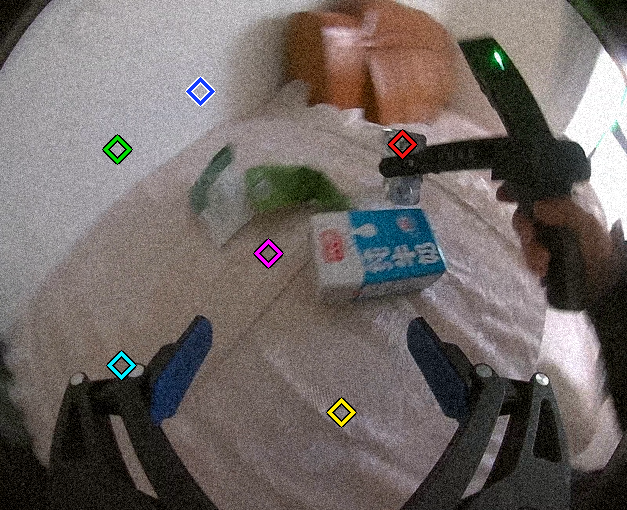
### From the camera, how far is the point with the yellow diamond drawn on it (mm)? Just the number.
154

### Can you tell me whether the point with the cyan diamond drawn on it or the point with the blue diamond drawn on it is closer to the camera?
point with the cyan diamond drawn on it

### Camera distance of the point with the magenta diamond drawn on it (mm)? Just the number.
220

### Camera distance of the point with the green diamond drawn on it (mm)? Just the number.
224

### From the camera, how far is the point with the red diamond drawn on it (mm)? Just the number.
190

